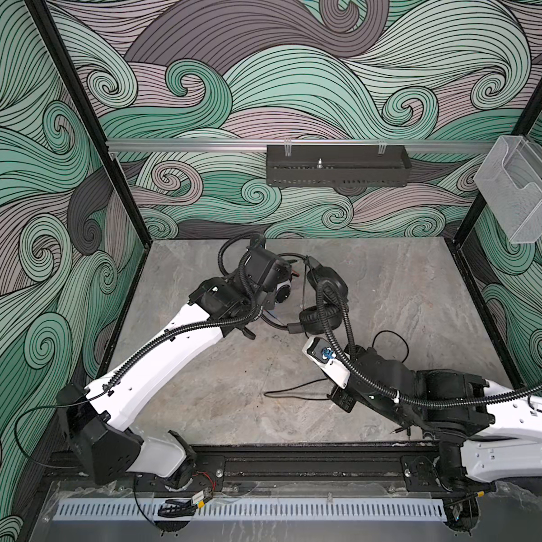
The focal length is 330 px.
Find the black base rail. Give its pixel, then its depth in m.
(314, 462), 0.769 m
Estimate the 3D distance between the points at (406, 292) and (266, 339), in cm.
49.4
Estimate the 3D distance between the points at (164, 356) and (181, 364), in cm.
3.3
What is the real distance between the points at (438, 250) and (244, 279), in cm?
93.5
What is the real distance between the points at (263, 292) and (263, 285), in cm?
1.3
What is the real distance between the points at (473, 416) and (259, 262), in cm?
36.5
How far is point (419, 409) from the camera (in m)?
0.44
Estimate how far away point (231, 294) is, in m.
0.50
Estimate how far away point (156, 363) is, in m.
0.44
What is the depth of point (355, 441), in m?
0.80
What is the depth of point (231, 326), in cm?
51.6
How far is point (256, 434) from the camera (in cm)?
81.0
